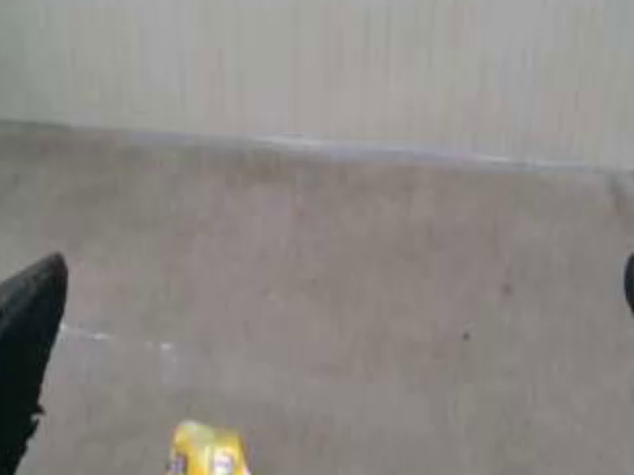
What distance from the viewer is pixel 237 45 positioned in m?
1.021

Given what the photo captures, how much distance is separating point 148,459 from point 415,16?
0.624 metres

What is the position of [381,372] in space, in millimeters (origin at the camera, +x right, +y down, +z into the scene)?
(66, 105, 660)

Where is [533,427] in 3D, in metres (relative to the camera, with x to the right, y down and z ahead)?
(0.201, 0.133, 0.602)

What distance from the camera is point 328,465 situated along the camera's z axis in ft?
1.861

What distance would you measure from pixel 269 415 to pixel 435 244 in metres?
0.331

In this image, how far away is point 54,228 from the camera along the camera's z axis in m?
0.880

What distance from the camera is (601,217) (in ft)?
2.947

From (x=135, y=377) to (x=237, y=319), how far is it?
127 mm

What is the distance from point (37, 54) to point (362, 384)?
77.1 centimetres

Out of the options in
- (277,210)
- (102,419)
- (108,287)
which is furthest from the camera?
(277,210)

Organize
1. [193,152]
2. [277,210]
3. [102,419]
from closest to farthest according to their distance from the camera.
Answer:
[102,419] < [277,210] < [193,152]

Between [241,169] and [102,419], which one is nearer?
[102,419]

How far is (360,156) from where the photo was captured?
1.041 meters

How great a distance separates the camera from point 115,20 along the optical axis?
104.0 cm

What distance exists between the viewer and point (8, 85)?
112.7cm

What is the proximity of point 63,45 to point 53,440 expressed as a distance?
0.647 meters

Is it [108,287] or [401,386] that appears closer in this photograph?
[401,386]

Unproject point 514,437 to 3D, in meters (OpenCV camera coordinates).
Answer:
(0.181, 0.139, 0.593)

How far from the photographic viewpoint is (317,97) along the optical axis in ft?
3.390

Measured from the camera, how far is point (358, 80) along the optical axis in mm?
1009

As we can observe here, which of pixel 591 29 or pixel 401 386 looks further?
pixel 591 29

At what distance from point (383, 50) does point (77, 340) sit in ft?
1.801
